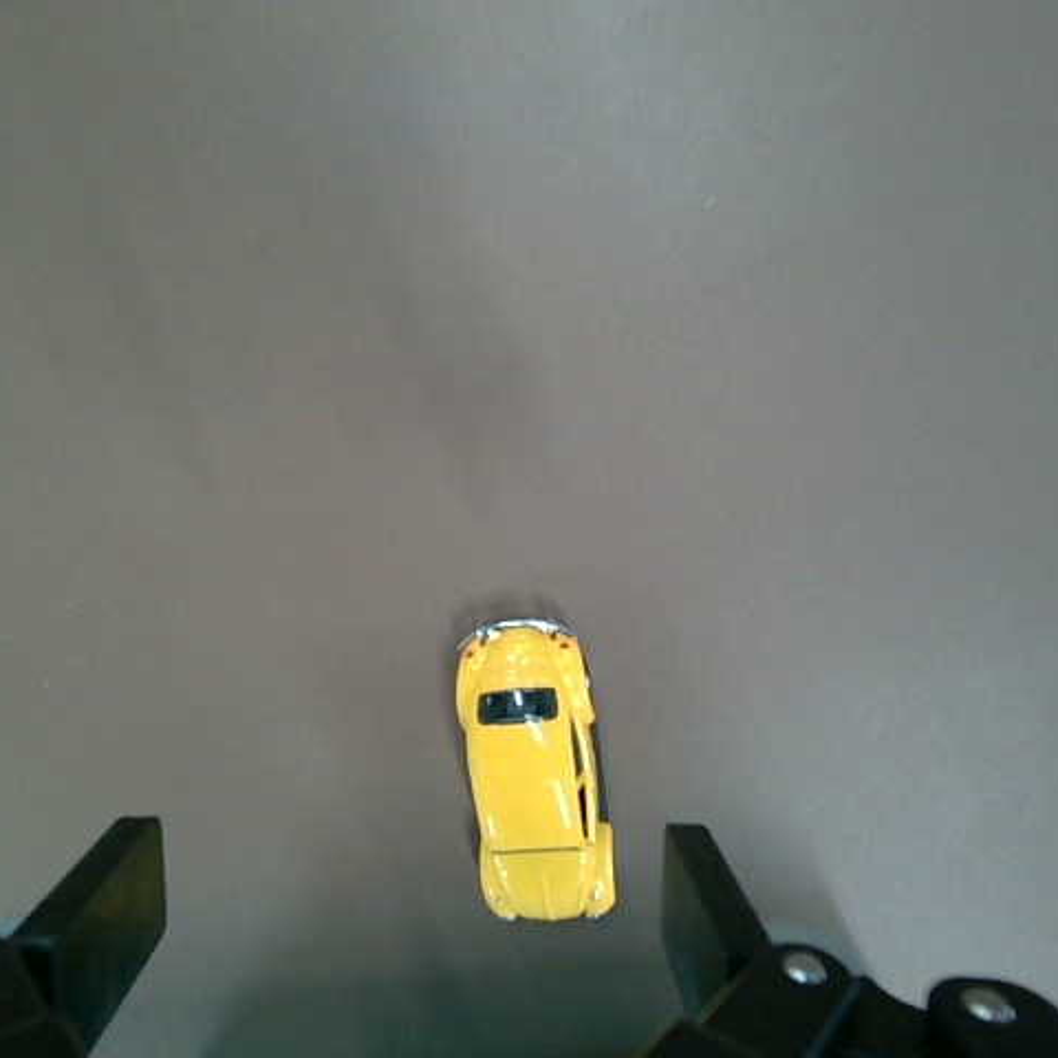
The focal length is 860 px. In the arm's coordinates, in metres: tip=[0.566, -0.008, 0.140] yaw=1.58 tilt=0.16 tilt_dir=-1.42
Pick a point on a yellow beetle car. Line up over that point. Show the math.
Yellow beetle car: pixel (532, 763)
Spot straight below the gripper: (496, 670)
Error right in the picture ≈ 0.012 m
Error up in the picture ≈ -0.029 m
Picture right, in the arm's axes = (cos(yaw), sin(yaw)) = (cos(1.58), sin(1.58)) = (-0.009, 1.000)
Picture up, in the arm's axes = (-sin(yaw), cos(yaw)) = (-1.000, -0.009)
Move = error right * picture right + error up * picture up = 0.012 * (-0.009, 1.000) + (-0.029) * (-1.000, -0.009) = (0.029, 0.012) m
New position = tip + move = (0.566, -0.008) + (0.029, 0.012) = (0.595, 0.004) m
Length of the move = sqrt(0.029^2 + 0.012^2) = 0.031 m
Lined up before moving (within 0.02 m)? 0.031 >= 0.02, so no
